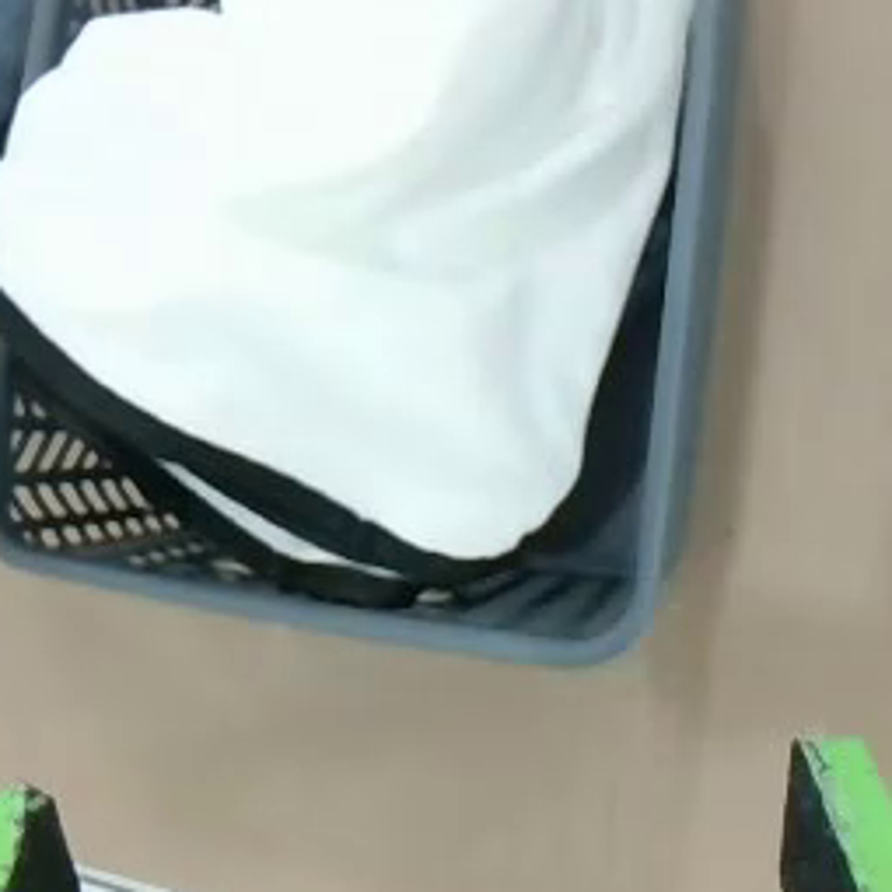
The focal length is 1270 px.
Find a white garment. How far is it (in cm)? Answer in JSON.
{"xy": [327, 215], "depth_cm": 33.1}
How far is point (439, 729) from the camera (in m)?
0.481
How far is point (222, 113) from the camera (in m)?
0.332
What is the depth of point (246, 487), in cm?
35.2
